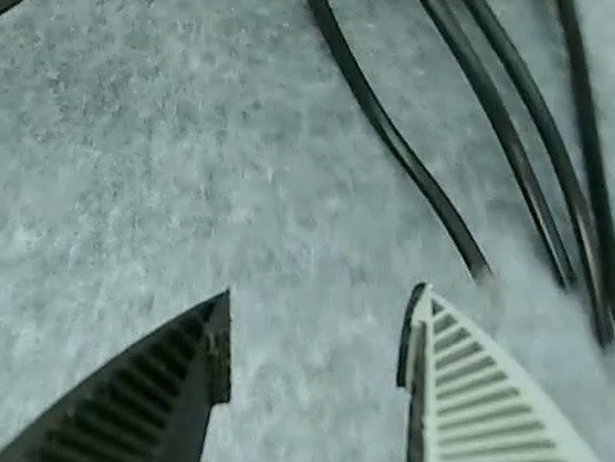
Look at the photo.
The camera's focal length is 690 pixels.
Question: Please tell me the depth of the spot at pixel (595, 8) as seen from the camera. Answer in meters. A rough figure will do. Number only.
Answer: 0.21

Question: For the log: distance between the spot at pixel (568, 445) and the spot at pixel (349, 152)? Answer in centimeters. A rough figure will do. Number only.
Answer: 14

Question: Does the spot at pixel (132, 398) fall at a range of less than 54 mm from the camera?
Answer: no

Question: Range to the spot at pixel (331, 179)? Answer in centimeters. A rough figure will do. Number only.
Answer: 22

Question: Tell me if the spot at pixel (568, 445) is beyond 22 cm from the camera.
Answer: no

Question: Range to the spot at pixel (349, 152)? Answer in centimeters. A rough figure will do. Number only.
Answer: 21

